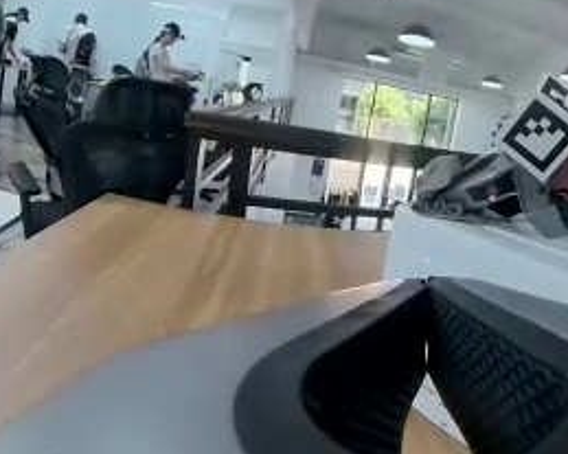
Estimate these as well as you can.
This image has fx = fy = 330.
Who's closer to the camera, pixel x=354, y=273 or pixel x=259, y=187?
pixel x=354, y=273
Which is nearest the camera out of pixel x=213, y=286 and pixel x=134, y=18?
pixel x=213, y=286
In the actual world, pixel x=437, y=16 is how far from pixel x=415, y=7? No need to be exact.
43 cm
what is distance between pixel x=259, y=187 and pixel x=213, y=286
No need to be exact.
301 cm
Depth to pixel x=415, y=7, please. No need to be exact.
447 cm
How far does pixel x=463, y=23 lie from the point of view of this shot? No need to be exact.
434 cm
What's the spatial distance between pixel x=354, y=273 and pixel x=134, y=18? No need to be exact.
549 cm
